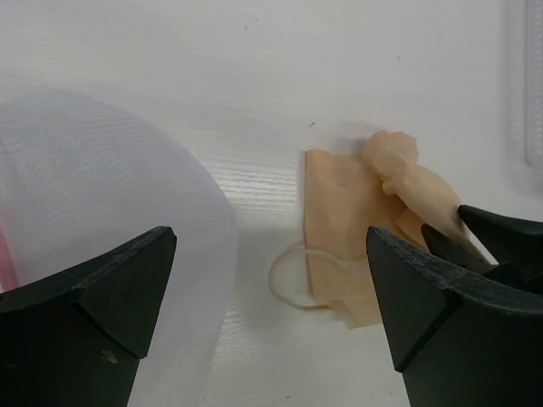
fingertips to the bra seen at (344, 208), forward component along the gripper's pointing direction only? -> The along-axis distance from the fingertips to the bra seen at (344, 208) works out to 0.11 meters.
